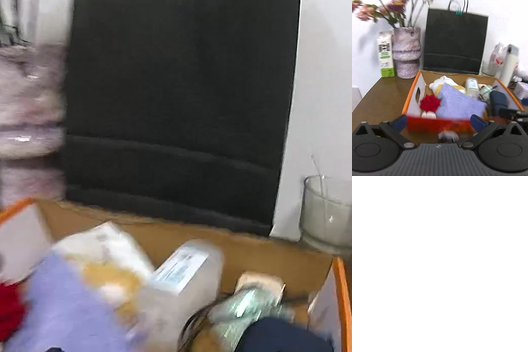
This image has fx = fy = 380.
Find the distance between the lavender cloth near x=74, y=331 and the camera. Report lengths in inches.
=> 9.4 inches
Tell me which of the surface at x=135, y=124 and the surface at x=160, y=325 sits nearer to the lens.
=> The surface at x=160, y=325
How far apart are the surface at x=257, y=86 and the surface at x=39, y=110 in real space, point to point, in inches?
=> 10.1 inches
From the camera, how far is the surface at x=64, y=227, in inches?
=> 15.3 inches
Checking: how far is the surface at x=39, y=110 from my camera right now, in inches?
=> 17.2 inches
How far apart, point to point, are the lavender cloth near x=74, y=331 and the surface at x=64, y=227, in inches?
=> 6.5 inches
